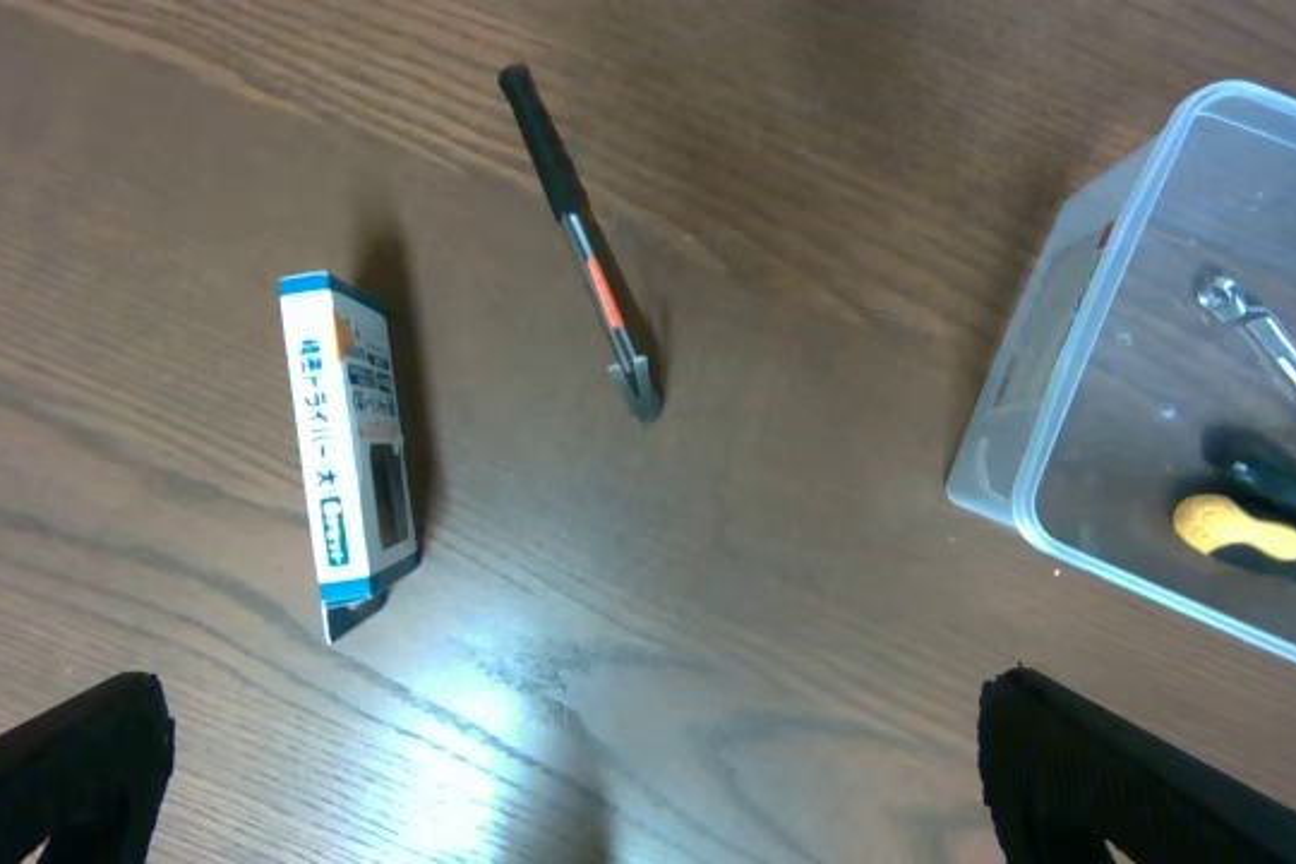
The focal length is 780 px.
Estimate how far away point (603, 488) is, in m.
0.384
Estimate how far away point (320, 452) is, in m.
0.312
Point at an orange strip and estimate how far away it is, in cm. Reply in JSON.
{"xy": [598, 277], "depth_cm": 36.8}
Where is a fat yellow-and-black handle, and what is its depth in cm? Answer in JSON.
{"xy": [1249, 536], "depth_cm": 34.4}
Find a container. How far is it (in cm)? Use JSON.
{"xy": [1126, 373], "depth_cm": 37.4}
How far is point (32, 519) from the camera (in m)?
0.395
